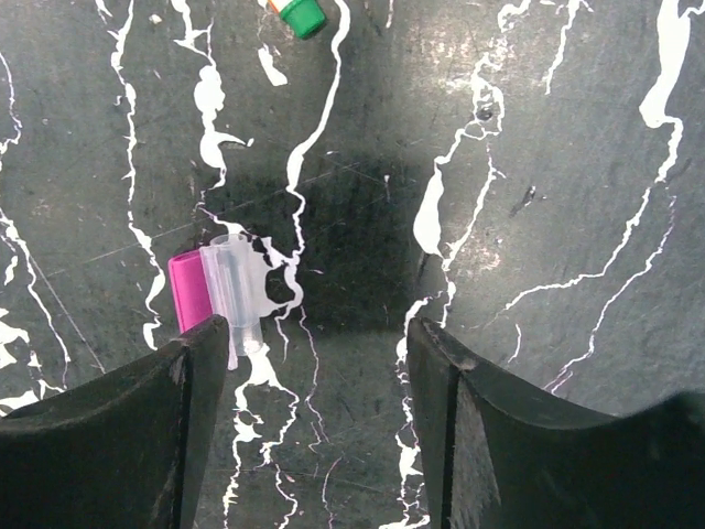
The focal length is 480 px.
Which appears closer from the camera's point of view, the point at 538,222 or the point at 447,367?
the point at 447,367

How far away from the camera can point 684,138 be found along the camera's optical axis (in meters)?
0.140

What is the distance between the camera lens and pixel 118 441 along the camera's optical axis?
7.1 cm

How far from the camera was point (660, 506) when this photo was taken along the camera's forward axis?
0.039m

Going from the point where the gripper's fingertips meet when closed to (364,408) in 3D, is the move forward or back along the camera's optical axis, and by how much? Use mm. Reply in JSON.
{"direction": "forward", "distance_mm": 30}

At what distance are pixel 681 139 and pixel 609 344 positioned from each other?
7.0 cm

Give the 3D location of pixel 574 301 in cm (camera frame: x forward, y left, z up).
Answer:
(16.1, -7.4, -1.2)

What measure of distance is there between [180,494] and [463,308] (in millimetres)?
103

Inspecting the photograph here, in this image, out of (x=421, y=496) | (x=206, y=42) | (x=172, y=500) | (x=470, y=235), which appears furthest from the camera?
(x=421, y=496)

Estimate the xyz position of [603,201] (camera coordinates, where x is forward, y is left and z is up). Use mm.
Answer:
(147, -77, 19)

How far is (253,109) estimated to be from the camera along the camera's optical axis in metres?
0.138

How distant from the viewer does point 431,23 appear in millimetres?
129

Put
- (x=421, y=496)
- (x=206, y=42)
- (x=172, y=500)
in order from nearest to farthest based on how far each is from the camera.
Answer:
1. (x=172, y=500)
2. (x=206, y=42)
3. (x=421, y=496)

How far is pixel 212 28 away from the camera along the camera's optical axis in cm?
12.9

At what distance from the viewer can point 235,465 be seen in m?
0.191

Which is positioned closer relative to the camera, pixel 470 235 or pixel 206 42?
pixel 206 42

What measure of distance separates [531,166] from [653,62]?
0.041 m

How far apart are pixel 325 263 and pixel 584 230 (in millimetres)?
82

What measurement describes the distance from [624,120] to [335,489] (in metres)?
0.169

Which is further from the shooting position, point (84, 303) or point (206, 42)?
point (84, 303)

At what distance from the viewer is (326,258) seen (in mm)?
156

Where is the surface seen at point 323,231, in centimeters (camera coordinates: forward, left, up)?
(15.2, 0.9, 1.0)

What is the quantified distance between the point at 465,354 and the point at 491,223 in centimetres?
5.6

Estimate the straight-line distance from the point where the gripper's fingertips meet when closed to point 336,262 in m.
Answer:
0.022

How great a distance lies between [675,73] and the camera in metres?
0.133

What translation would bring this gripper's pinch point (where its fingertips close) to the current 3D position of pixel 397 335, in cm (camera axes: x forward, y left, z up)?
(1.8, -2.7, -0.6)

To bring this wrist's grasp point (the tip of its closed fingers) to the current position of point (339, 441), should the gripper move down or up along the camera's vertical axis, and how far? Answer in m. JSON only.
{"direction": "down", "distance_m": 0.050}
